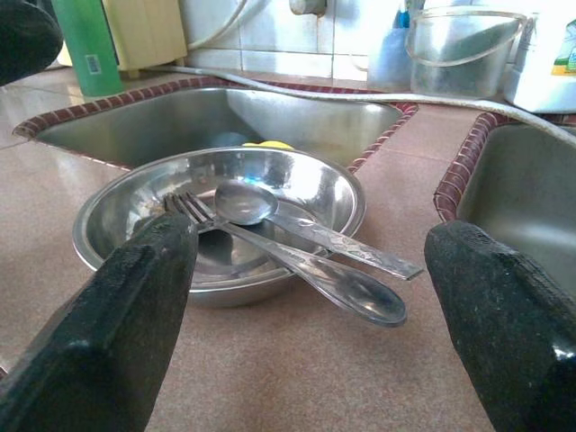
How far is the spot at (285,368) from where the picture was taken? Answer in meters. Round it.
0.13 meters.
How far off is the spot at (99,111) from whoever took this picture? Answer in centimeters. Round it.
50 centimeters.
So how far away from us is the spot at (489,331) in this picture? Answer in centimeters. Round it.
7 centimeters.
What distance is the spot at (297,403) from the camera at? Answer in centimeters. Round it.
12 centimeters.
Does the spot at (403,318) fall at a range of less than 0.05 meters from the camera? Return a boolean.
False
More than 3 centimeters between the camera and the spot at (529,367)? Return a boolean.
True
